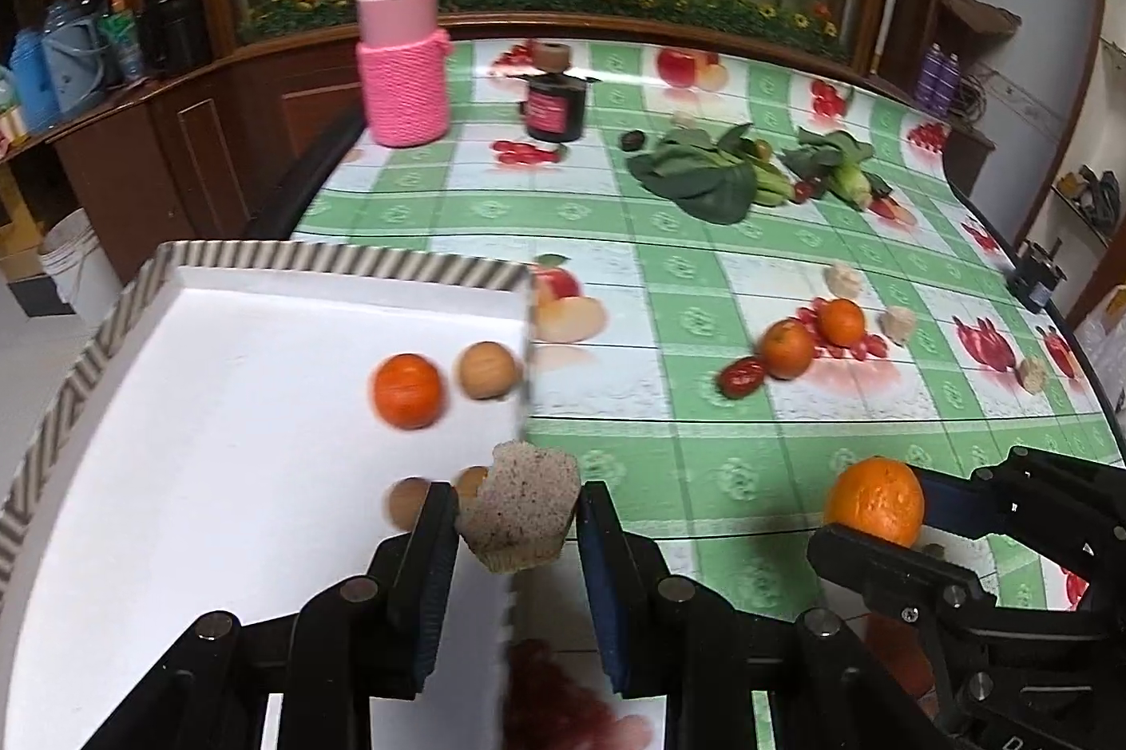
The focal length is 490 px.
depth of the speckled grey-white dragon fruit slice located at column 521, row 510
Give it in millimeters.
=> The camera is 112 mm from the speckled grey-white dragon fruit slice located at column 521, row 510.
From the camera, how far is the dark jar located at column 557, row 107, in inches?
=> The camera is 15.6 in from the dark jar located at column 557, row 107.
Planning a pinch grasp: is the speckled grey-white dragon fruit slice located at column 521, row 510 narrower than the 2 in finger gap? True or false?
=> True.
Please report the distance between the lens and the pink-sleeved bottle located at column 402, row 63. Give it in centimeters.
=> Approximately 34.8 cm.
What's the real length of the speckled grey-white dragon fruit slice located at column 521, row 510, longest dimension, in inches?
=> Best guess, 1.3 in.
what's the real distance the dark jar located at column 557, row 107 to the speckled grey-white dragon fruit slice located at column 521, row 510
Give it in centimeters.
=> 39.2 cm or so.
